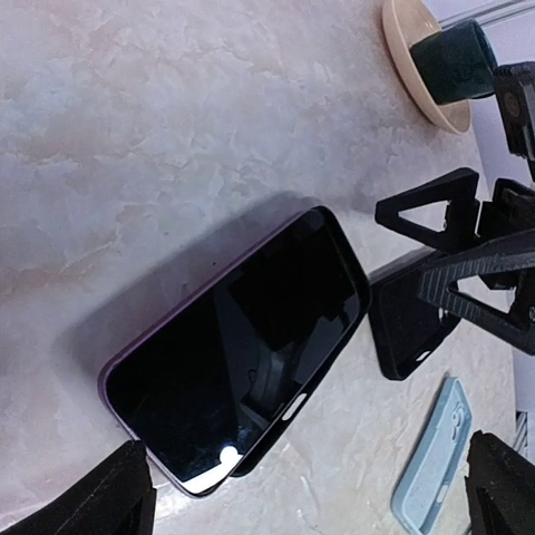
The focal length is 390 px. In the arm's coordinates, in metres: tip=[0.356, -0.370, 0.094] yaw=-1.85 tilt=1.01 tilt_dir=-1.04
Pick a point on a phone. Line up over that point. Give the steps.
Phone: at (212, 383)
Where the gripper would land: (182, 426)
Offset right in the picture ≈ 0.014 m
Offset up in the picture ≈ 0.016 m
Picture right, in the arm's axes = (cos(yaw), sin(yaw)) = (cos(-1.85), sin(-1.85)) = (-0.276, -0.961)
Picture up, in the arm's axes = (-sin(yaw), cos(yaw)) = (0.961, -0.276)
Move = offset right × picture right + offset up × picture up = 0.014 × (-0.276, -0.961) + 0.016 × (0.961, -0.276) = (0.012, -0.018) m
Goal = tip + move = (0.356, -0.370) + (0.012, -0.018) = (0.368, -0.388) m
Distance to move = √(0.012² + (-0.018)²) = 0.022 m
Lined up before moving (within 0.02 m)? 0.022 ≥ 0.02, so no
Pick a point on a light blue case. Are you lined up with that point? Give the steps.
Light blue case: at (422, 487)
Where the gripper would land: (182, 426)
Offset right in the picture ≈ 0.240 m
Offset up in the picture ≈ -0.102 m
Picture right, in the arm's axes = (cos(yaw), sin(yaw)) = (cos(-1.85), sin(-1.85)) = (-0.276, -0.961)
Picture up, in the arm's axes = (-sin(yaw), cos(yaw)) = (0.961, -0.276)
Move = offset right × picture right + offset up × picture up = 0.240 × (-0.276, -0.961) + (-0.102) × (0.961, -0.276) = (-0.164, -0.202) m
Goal = tip + move = (0.356, -0.370) + (-0.164, -0.202) = (0.192, -0.572) m
Distance to move = √((-0.164)² + (-0.202)²) = 0.260 m
Lined up (within 0.02 m)? 0.260 ≥ 0.02, so no
